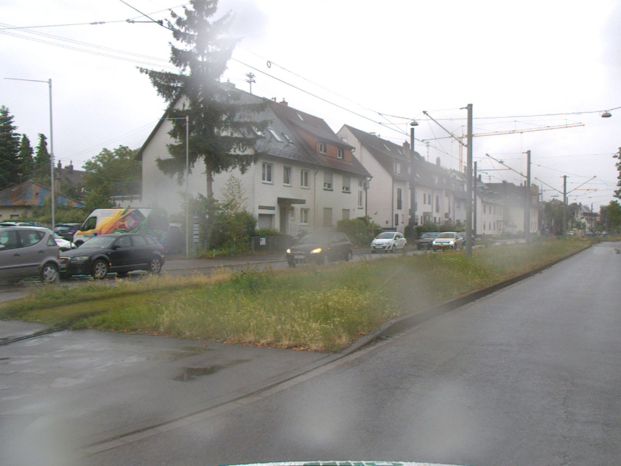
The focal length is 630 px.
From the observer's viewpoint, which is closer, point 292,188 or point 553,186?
point 292,188

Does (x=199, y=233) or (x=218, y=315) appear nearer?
(x=218, y=315)

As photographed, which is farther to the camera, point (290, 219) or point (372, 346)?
point (290, 219)

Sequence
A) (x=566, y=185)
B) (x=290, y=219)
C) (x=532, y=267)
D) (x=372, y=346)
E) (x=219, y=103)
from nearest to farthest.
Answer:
1. (x=372, y=346)
2. (x=532, y=267)
3. (x=219, y=103)
4. (x=290, y=219)
5. (x=566, y=185)

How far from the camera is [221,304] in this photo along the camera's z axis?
9238 mm

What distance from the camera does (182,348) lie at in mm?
8739

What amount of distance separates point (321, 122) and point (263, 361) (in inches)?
2187

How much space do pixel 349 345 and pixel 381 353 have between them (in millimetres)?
428

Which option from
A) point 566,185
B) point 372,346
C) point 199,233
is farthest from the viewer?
point 566,185

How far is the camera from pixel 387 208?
223ft

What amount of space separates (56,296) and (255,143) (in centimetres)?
2620

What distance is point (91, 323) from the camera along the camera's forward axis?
943 cm

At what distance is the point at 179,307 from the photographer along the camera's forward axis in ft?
30.7

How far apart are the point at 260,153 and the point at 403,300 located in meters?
28.1

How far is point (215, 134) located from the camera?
35461 mm

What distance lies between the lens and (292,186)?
4745 centimetres

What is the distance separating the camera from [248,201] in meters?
42.9

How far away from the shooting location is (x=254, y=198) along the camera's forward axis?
42.7m

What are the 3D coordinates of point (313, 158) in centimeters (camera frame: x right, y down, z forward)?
(27, -571, 5026)

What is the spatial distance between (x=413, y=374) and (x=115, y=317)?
16.2 feet

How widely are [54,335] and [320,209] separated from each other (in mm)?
43167

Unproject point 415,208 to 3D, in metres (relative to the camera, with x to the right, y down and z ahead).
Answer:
(12.79, -2.79, 75.79)

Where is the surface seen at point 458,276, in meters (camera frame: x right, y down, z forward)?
(3.55, 1.00, 15.01)
